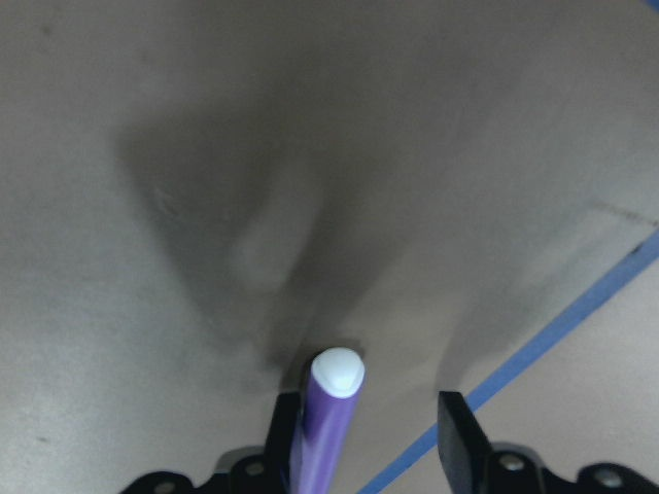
<question>How much distance separates the camera from the surface at 557,244 (m)? Format: JSON</question>
<answer>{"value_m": 0.125}</answer>
<question>Tell which is farther away: the surface at 642,99 or the surface at 602,429. Format: JSON</question>
<answer>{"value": "surface at 602,429"}</answer>
<question>Estimate depth: the surface at 579,382. (Unit: m) Format: JSON</question>
<answer>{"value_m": 0.173}</answer>
<question>How far from the camera would you say the surface at 196,117 is (m)? Format: JSON</question>
<answer>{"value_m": 0.090}</answer>
<question>Distance of the surface at 139,233 from the lens (m)? Format: JSON</question>
<answer>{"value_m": 0.106}</answer>
<question>In the actual world, the surface at 579,382 is how far from the surface at 602,429 (m)? Format: JSON</question>
<answer>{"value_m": 0.047}</answer>
<question>The surface at 114,307 and the surface at 196,117: distance (m)? Format: JSON</question>
<answer>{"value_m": 0.057}</answer>
